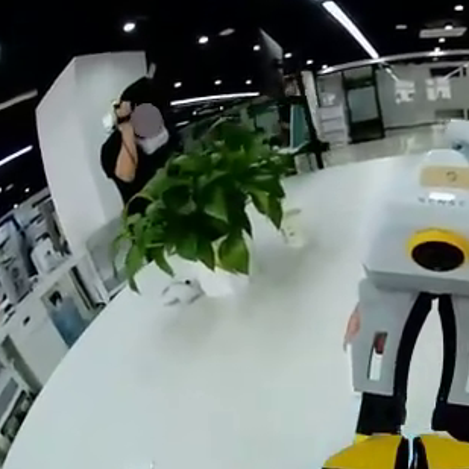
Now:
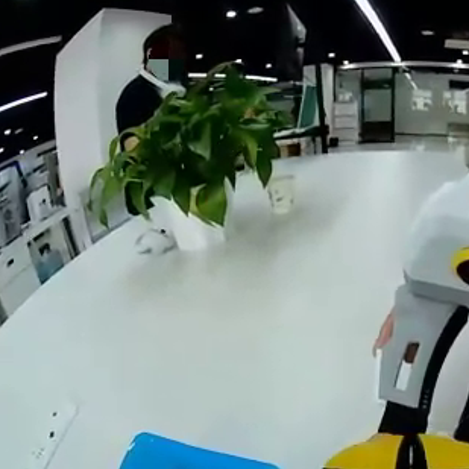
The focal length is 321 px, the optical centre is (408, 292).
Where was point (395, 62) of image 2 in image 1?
[373, 59]
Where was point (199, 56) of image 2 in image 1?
[178, 85]
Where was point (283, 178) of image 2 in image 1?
[291, 213]
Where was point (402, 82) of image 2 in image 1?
[384, 78]
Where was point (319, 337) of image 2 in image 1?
hidden
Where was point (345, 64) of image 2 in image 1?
[324, 68]
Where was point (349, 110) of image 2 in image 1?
[335, 112]
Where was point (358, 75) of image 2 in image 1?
[339, 76]
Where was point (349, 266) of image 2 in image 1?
hidden
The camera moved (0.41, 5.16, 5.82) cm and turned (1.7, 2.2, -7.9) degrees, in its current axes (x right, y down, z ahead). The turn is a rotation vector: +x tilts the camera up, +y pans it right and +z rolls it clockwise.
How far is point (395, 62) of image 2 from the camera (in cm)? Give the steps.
In image 1: (373, 59)
Lens distortion: too large to triangulate
Depth by eye ≈ 535.1 cm
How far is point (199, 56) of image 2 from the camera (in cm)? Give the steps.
In image 1: (178, 85)
Lens distortion: too large to triangulate
Depth by eye ≈ 345.7 cm
